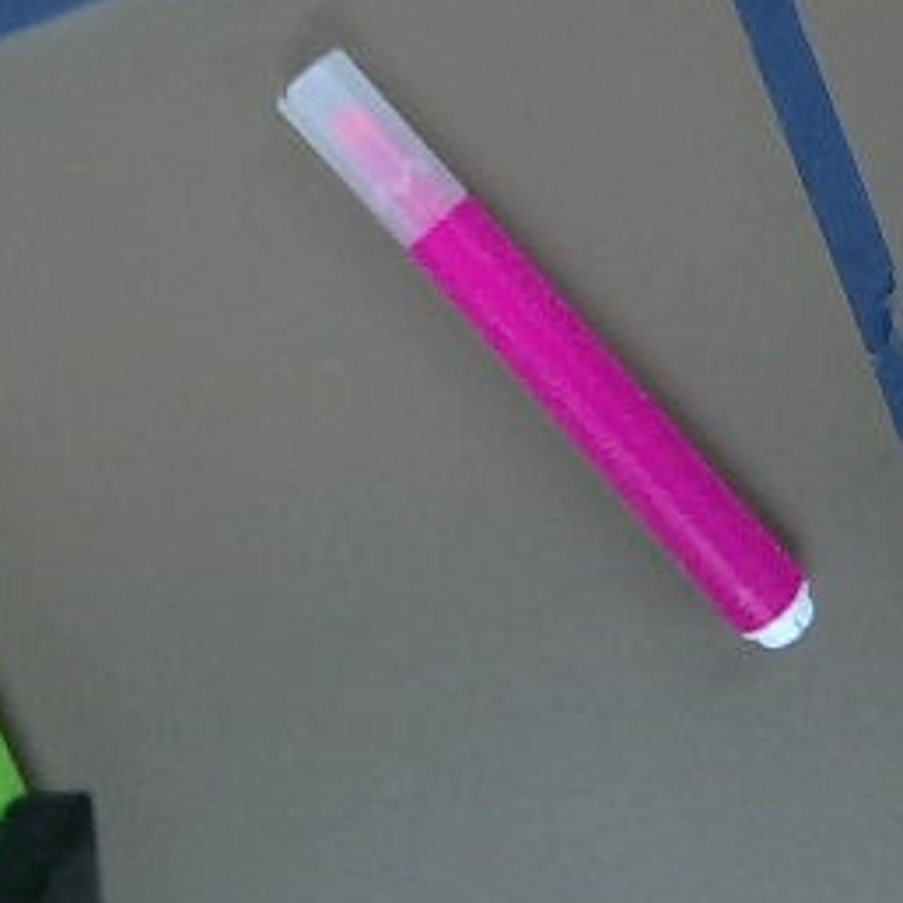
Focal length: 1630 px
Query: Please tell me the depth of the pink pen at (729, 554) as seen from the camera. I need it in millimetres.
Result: The depth is 286 millimetres.
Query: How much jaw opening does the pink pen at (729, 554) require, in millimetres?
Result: Just about 16 millimetres.
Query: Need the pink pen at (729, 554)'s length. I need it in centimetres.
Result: I'd guess 13.3 centimetres.
